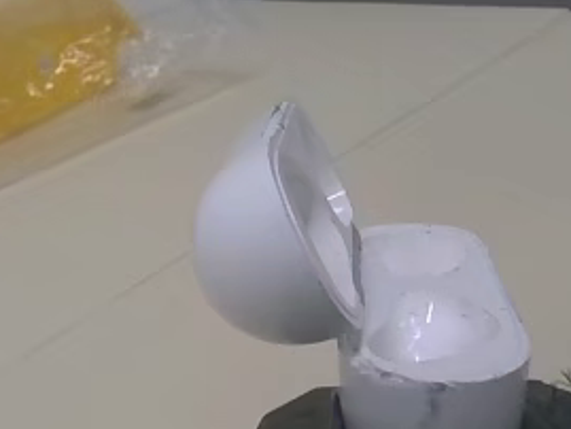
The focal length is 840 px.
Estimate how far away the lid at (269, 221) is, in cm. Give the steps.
Real size ~ 2.2 cm
Endpoints: (247, 138), (301, 343)
Apparent size = sqrt((301 - 247)**2 + (343 - 138)**2) = 212 px
Depth = focal length * real size / apparent size = 840 * 2.2 / 212 = 8.7 cm
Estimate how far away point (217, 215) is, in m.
0.08
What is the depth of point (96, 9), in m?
0.52
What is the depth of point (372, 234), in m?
0.10
